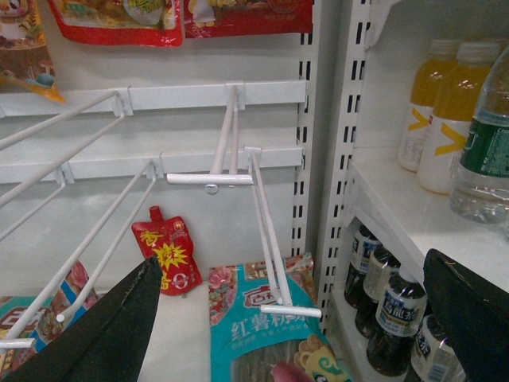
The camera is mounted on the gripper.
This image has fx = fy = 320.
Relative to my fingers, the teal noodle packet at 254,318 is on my left.
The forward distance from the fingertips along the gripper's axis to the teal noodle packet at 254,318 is 26.4 cm.
